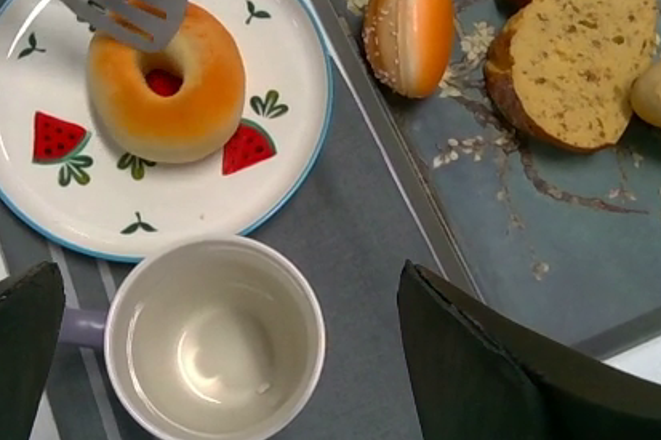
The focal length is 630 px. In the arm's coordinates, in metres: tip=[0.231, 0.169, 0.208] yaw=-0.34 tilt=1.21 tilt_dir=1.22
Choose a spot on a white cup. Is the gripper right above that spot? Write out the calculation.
White cup: pixel (212, 328)
Where the gripper would land: (233, 353)
Offset right in the picture: about -0.012 m
Offset up in the picture: about 0.012 m
Picture right, in the arm's axes = (cos(yaw), sin(yaw)) = (cos(-0.34), sin(-0.34)) = (0.943, -0.333)
Picture up, in the arm's axes = (-sin(yaw), cos(yaw)) = (0.333, 0.943)
Move = offset right * picture right + offset up * picture up = -0.012 * (0.943, -0.333) + 0.012 * (0.333, 0.943) = (-0.007, 0.015) m
Target = tip + move = (0.231, 0.169) + (-0.007, 0.015) = (0.224, 0.184) m
Length of the move = sqrt((-0.007)^2 + 0.015^2) = 0.017 m
Lined up (within 0.02 m)? 0.017 < 0.02, so yes
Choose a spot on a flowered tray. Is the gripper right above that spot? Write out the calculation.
Flowered tray: pixel (605, 248)
Where the gripper would land: (233, 353)
Offset right in the picture: about 0.205 m
Offset up in the picture: about 0.059 m
Picture right, in the arm's axes = (cos(yaw), sin(yaw)) = (cos(-0.34), sin(-0.34)) = (0.943, -0.333)
Picture up, in the arm's axes = (-sin(yaw), cos(yaw)) = (0.333, 0.943)
Move = offset right * picture right + offset up * picture up = 0.205 * (0.943, -0.333) + 0.059 * (0.333, 0.943) = (0.213, -0.013) m
Target = tip + move = (0.231, 0.169) + (0.213, -0.013) = (0.444, 0.156) m
Length of the move = sqrt(0.213^2 + (-0.013)^2) = 0.213 m
Lined up (within 0.02 m)? 0.213 >= 0.02, so no
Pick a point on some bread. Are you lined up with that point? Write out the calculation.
Bread: pixel (564, 64)
Where the gripper would land: (233, 353)
Offset right in the picture: about 0.182 m
Offset up in the picture: about 0.158 m
Picture right, in the arm's axes = (cos(yaw), sin(yaw)) = (cos(-0.34), sin(-0.34)) = (0.943, -0.333)
Picture up, in the arm's axes = (-sin(yaw), cos(yaw)) = (0.333, 0.943)
Move = offset right * picture right + offset up * picture up = 0.182 * (0.943, -0.333) + 0.158 * (0.333, 0.943) = (0.224, 0.088) m
Target = tip + move = (0.231, 0.169) + (0.224, 0.088) = (0.455, 0.257) m
Length of the move = sqrt(0.224^2 + 0.088^2) = 0.241 m
Lined up (within 0.02 m)? 0.241 >= 0.02, so no
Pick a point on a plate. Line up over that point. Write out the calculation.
Plate: pixel (101, 200)
Where the gripper would land: (233, 353)
Offset right in the picture: about -0.075 m
Offset up in the picture: about 0.082 m
Picture right, in the arm's axes = (cos(yaw), sin(yaw)) = (cos(-0.34), sin(-0.34)) = (0.943, -0.333)
Picture up, in the arm's axes = (-sin(yaw), cos(yaw)) = (0.333, 0.943)
Move = offset right * picture right + offset up * picture up = -0.075 * (0.943, -0.333) + 0.082 * (0.333, 0.943) = (-0.043, 0.102) m
Target = tip + move = (0.231, 0.169) + (-0.043, 0.102) = (0.188, 0.271) m
Length of the move = sqrt((-0.043)^2 + 0.102^2) = 0.111 m
Already lined up (within 0.02 m)? 0.111 >= 0.02, so no
